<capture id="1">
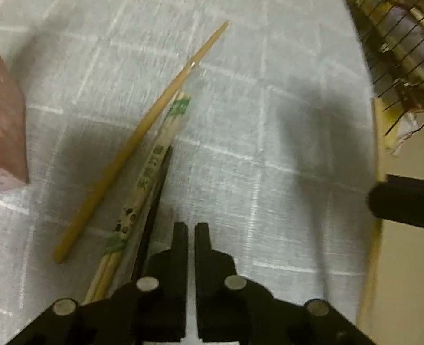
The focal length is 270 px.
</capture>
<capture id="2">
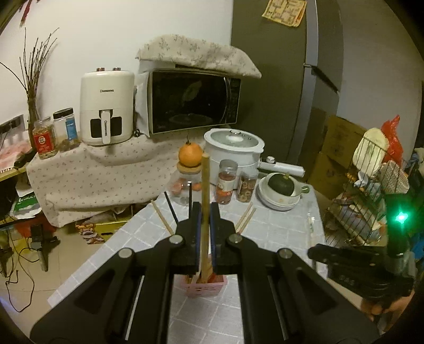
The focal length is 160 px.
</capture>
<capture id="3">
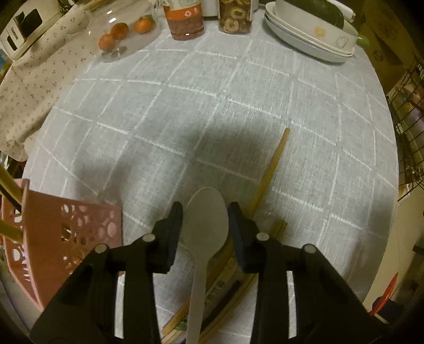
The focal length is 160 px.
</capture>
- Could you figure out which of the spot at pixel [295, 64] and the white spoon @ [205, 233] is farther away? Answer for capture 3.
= spot at pixel [295, 64]
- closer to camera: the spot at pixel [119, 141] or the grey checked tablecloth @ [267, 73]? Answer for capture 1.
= spot at pixel [119, 141]
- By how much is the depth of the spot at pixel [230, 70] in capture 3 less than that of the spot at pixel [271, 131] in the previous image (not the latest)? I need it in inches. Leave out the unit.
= 26.8
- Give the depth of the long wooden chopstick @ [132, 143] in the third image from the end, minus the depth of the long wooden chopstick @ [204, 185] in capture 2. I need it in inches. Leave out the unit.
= 2.0
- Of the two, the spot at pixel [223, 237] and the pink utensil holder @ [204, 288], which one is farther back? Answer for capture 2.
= pink utensil holder @ [204, 288]
